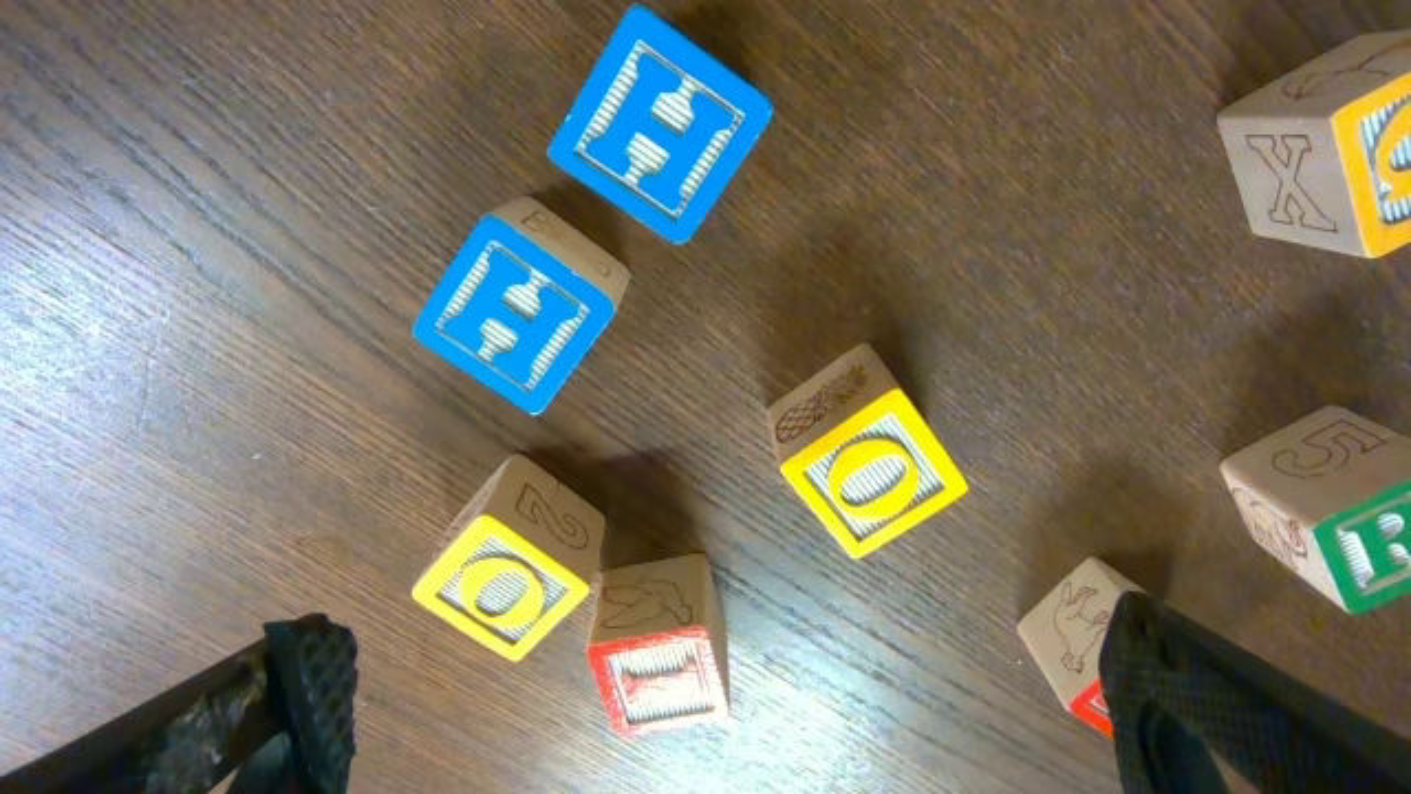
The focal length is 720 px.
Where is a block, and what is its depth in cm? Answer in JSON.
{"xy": [669, 117], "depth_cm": 12.5}
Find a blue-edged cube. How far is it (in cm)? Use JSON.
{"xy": [525, 296], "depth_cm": 13.7}
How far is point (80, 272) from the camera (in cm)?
16.5
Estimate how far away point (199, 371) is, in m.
0.17
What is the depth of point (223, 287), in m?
0.17
